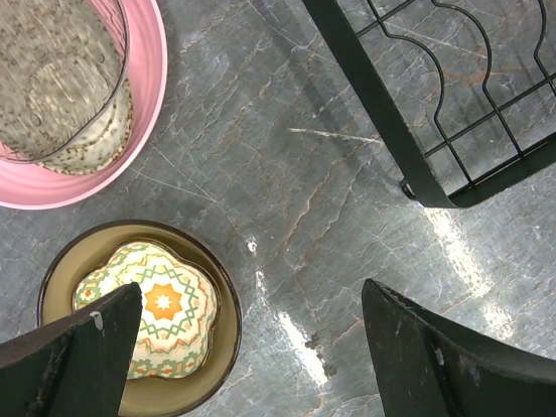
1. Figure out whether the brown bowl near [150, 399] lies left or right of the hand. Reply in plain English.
With respect to the fingers, the brown bowl near [150, 399] is located on the left.
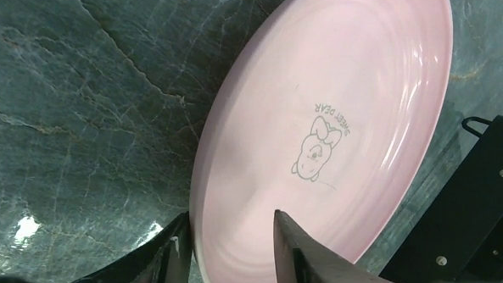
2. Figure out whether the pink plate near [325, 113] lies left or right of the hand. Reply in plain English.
With respect to the fingers, the pink plate near [325, 113] is located on the right.
